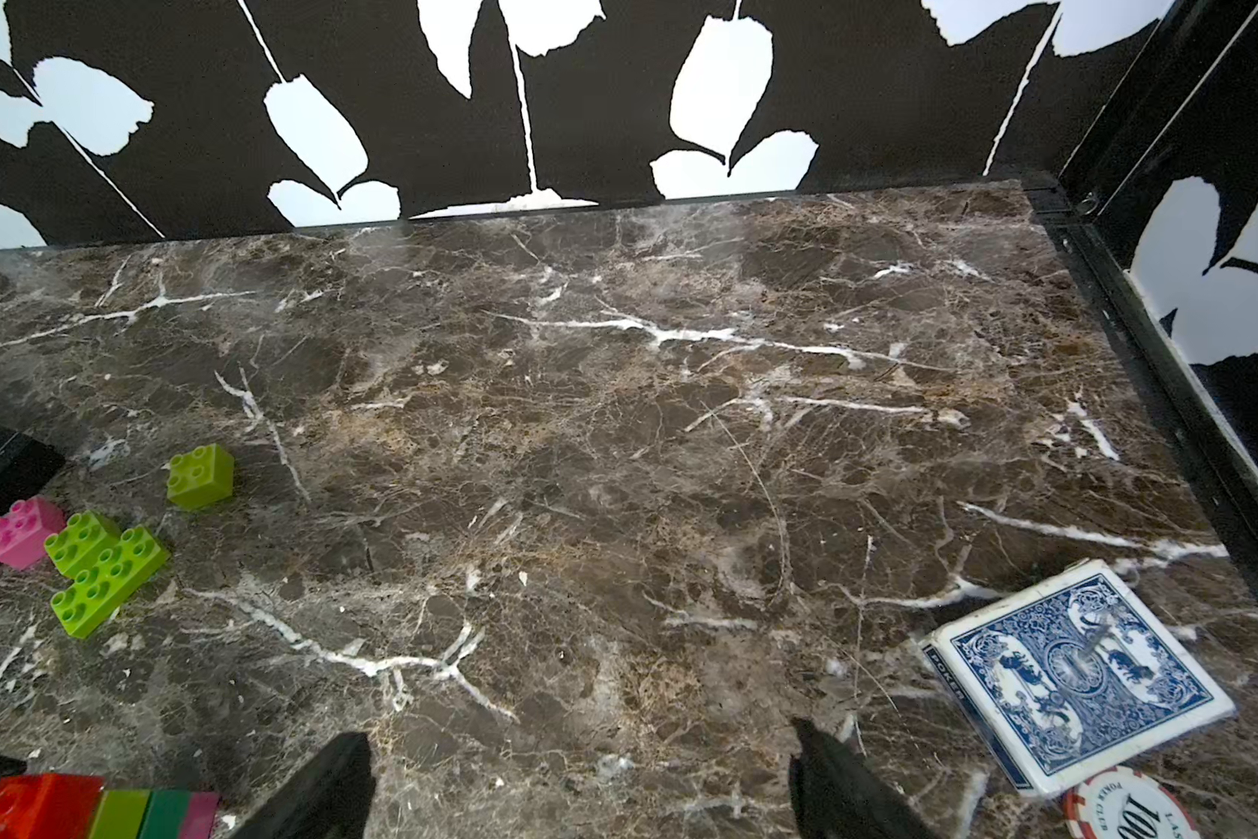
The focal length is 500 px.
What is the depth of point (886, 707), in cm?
24.1
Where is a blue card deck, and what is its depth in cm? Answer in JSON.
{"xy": [1075, 678], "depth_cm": 22.0}
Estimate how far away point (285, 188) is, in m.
0.514
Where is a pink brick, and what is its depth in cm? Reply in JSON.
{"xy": [22, 530], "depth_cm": 33.3}
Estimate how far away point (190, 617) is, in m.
0.312
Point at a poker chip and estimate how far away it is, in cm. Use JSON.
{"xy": [1133, 831], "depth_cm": 20.4}
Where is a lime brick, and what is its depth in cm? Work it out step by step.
Position in the image: (201, 474)
Opposite edges: (190, 451), (211, 505)
Apparent span = √((211 - 190)² + (505 - 451)²) = 58 px
Real span ≈ 3.8 cm
Depth = focal length · real span / apparent span = 500 · 3.8 / 58 = 32.8 cm
